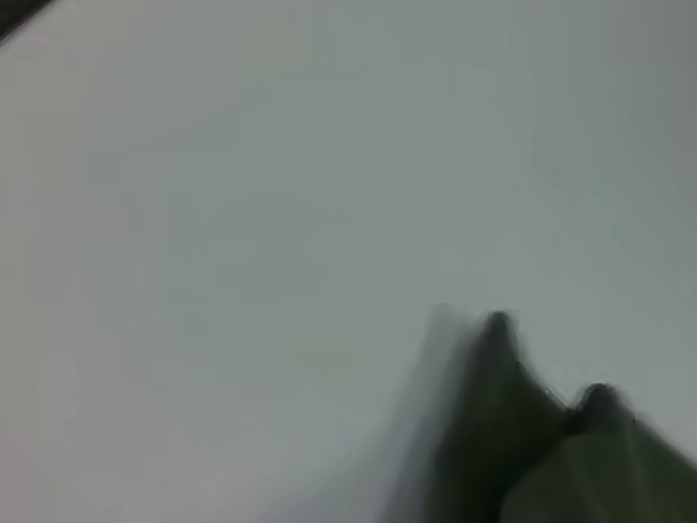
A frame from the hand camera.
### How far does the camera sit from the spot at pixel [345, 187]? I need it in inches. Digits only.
14.7

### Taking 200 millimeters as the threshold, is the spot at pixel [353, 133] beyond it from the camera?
yes

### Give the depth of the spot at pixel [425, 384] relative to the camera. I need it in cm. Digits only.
33.3

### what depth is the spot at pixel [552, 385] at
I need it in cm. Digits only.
37.6

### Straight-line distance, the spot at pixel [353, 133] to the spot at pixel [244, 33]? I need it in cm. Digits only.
5.2

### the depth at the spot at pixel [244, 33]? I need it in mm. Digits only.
393

